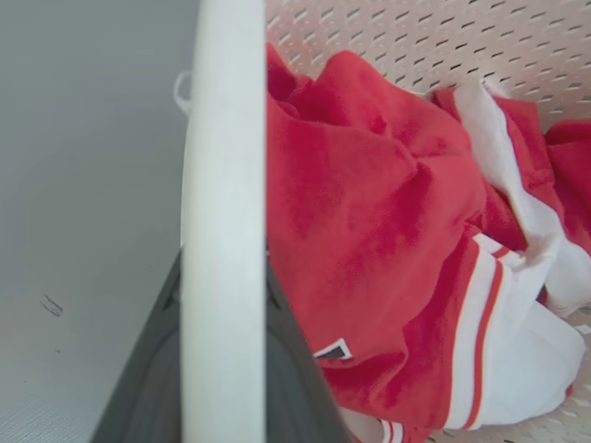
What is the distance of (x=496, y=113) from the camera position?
0.226 metres

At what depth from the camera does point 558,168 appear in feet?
0.781

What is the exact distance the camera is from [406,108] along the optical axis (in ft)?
0.514

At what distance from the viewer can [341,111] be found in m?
0.137

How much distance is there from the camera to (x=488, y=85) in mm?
232

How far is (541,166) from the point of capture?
0.759 feet

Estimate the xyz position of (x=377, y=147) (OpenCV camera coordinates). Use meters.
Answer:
(0.023, -0.021, 0.123)

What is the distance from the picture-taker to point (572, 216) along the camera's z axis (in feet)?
0.758

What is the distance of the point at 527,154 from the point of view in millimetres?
233

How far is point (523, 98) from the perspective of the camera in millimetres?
239
